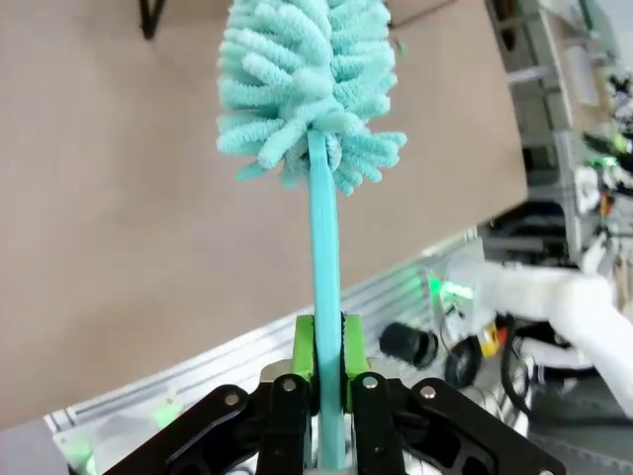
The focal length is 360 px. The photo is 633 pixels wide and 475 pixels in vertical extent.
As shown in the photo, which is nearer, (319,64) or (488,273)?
(319,64)

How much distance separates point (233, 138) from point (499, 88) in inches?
32.72

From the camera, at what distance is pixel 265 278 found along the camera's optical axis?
1.470 ft

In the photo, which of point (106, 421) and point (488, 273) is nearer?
point (106, 421)

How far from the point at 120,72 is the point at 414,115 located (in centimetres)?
46.0

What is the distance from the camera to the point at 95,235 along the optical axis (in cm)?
33.6

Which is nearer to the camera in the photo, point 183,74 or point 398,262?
point 183,74

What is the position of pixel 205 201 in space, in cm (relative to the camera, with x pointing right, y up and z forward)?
(-13.0, 4.8, 40.1)

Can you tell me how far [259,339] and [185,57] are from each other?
45.8 cm

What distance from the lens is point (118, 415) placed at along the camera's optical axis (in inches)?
18.28

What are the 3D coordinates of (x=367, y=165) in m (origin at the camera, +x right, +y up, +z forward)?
(0.021, 0.033, 0.148)

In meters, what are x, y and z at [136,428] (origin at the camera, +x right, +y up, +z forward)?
(-0.282, -0.291, 0.458)

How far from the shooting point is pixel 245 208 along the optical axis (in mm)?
429

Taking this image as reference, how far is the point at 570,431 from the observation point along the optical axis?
2.325 meters

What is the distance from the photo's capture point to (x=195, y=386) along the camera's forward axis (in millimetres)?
541

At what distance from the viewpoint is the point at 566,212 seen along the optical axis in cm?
149.6

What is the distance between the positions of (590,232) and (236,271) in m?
2.040

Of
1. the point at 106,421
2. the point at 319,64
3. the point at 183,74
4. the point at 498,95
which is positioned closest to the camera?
the point at 319,64

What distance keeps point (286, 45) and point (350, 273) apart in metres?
0.422

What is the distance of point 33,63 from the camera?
27.1 cm

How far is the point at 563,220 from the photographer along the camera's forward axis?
6.149ft

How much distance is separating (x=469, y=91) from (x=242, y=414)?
754 mm

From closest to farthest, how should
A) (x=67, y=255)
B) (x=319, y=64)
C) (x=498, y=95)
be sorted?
(x=319, y=64)
(x=67, y=255)
(x=498, y=95)
